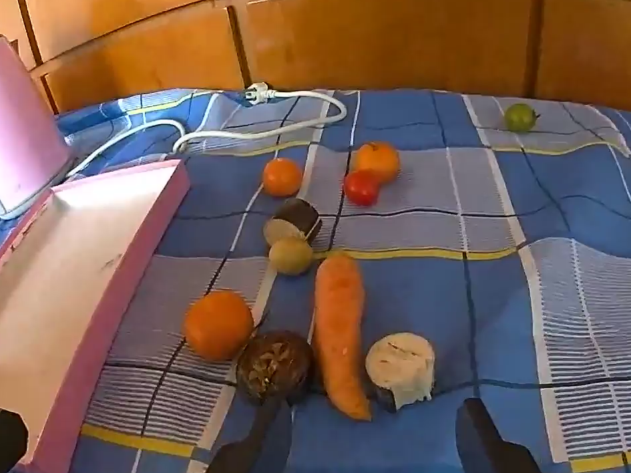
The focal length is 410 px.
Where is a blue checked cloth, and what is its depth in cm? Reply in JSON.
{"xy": [615, 298], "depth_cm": 23.8}
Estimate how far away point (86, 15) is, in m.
0.39
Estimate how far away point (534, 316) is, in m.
0.22
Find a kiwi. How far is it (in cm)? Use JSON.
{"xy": [291, 255], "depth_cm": 26.1}
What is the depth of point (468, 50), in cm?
45.7
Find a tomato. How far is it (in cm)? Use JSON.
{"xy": [360, 188], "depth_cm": 31.3}
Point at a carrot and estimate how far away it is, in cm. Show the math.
Location: (340, 332)
Endpoints: (311, 338), (361, 336)
Apparent size = sqrt((361 - 311)**2 + (338 - 336)**2) = 50 px
Physical size ~ 2.6 cm
Depth = focal length * physical size / apparent size = 410 * 2.6 / 50 = 21.3 cm
